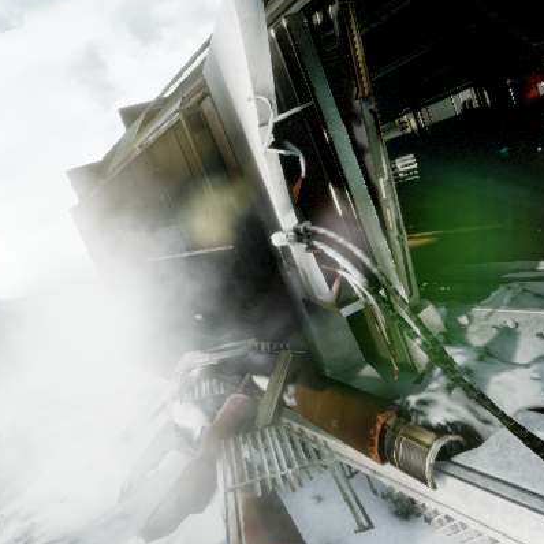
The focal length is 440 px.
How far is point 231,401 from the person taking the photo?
3.96 m

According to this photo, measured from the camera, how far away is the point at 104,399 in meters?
6.06

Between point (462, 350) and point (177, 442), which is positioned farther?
point (177, 442)

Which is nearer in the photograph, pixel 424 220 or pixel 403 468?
pixel 403 468

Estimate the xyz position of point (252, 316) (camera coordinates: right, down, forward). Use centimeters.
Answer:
(-22, 47, 486)

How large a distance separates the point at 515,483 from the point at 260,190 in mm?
2243

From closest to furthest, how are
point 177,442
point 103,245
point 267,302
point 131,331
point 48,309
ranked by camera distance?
point 177,442 < point 267,302 < point 131,331 < point 103,245 < point 48,309

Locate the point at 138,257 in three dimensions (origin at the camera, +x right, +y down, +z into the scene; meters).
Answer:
(-2.24, -0.27, 7.34)

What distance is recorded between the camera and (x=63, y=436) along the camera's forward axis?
213 inches

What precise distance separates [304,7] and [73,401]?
5.90 m

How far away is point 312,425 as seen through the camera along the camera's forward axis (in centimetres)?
332

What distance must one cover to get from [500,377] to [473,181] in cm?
766

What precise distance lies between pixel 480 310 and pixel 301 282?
1.75m

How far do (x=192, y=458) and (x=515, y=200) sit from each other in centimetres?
763

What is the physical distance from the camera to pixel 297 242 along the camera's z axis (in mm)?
2970

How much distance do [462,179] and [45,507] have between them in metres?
9.70

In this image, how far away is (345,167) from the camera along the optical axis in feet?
9.81

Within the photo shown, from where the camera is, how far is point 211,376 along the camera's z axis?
4.83m

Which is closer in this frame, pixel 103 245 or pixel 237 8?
pixel 237 8

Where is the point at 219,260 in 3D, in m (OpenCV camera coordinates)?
(-0.59, -0.15, 4.91)

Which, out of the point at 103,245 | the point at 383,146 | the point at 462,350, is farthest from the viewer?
the point at 103,245

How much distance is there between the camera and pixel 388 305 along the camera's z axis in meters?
2.42

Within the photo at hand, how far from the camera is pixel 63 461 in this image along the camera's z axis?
5.02 m
